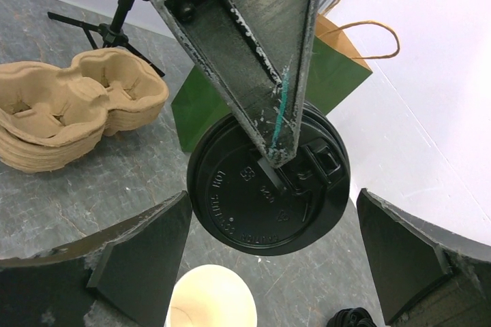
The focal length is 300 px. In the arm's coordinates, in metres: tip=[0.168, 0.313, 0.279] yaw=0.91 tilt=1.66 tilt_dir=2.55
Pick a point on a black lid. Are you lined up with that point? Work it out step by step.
Black lid: pixel (266, 209)
Spot straight below the gripper: (273, 197)
Gap right in the picture ≈ -0.001 m
Gap up in the picture ≈ -0.006 m
Picture right, in the arm's axes = (cos(yaw), sin(yaw)) = (cos(0.91), sin(0.91)) = (0.614, 0.790)
Picture up, in the arm's axes = (-sin(yaw), cos(yaw)) = (-0.790, 0.614)
Move = gap right · picture right + gap up · picture up = -0.001 · (0.614, 0.790) + (-0.006) · (-0.790, 0.614) = (0.004, -0.004) m
Target = tip + move = (0.168, 0.313) + (0.004, -0.004) = (0.172, 0.309) m
Length of the move = √(0.004² + (-0.004)²) = 0.006 m
Lined up (within 0.02 m)? 0.006 < 0.02, so yes
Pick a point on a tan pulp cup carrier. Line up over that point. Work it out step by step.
Tan pulp cup carrier: pixel (56, 105)
Spot straight below the gripper: (273, 197)
Gap right in the picture ≈ -0.155 m
Gap up in the picture ≈ 0.193 m
Picture right, in the arm's axes = (cos(yaw), sin(yaw)) = (cos(0.91), sin(0.91)) = (0.614, 0.790)
Picture up, in the arm's axes = (-sin(yaw), cos(yaw)) = (-0.790, 0.614)
Move = gap right · picture right + gap up · picture up = -0.155 · (0.614, 0.790) + 0.193 · (-0.790, 0.614) = (-0.248, -0.004) m
Target = tip + move = (0.168, 0.313) + (-0.248, -0.004) = (-0.080, 0.309) m
Length of the move = √((-0.248)² + (-0.004)²) = 0.248 m
Lined up before moving (within 0.02 m)? 0.248 ≥ 0.02, so no
